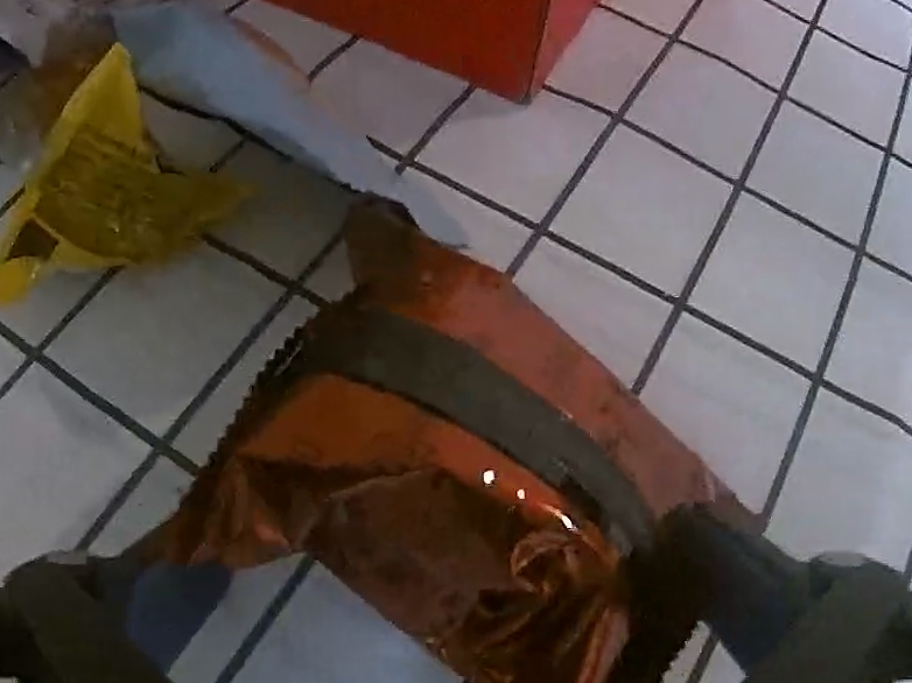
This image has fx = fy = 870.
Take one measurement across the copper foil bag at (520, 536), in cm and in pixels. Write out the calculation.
Real size ≈ 7.2 cm
Edges: (260, 376), (684, 637)
Size in the image = √((684 − 260)² + (637 − 376)²) = 498 px
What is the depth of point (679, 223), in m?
0.219
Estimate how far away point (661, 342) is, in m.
0.198
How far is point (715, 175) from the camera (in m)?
0.230
